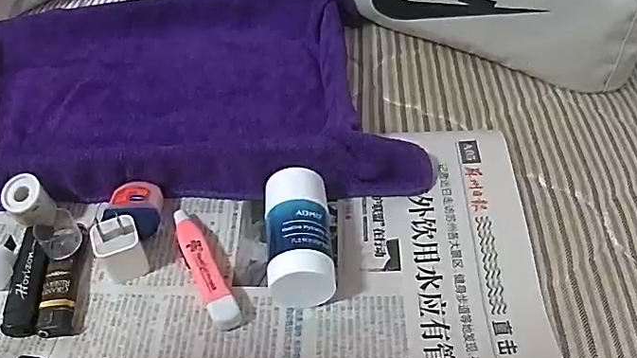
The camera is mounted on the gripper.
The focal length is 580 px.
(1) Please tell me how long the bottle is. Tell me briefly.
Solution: The real-world length of the bottle comes to approximately 3.2 in.
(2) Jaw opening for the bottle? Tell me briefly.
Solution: The real-world width of the bottle is close to 1.4 in.
